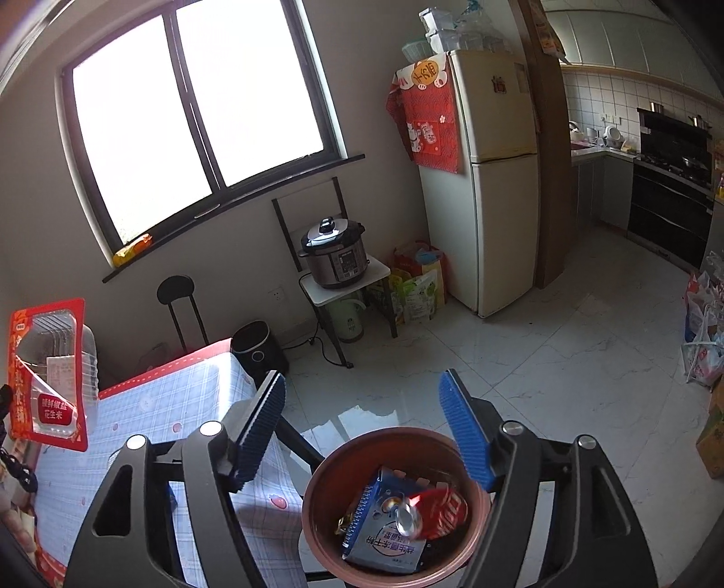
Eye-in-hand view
Is the rice cooker small enough across to fit a 20 cm opening? True or false?
false

Can you tell me whether the fridge or the crushed red can is closer to the camera?
The crushed red can is closer.

How long would a straight line from the rice cooker seen at (333, 249) to the fridge seen at (483, 211) be (cm)? No need to be exact.
About 69 cm.

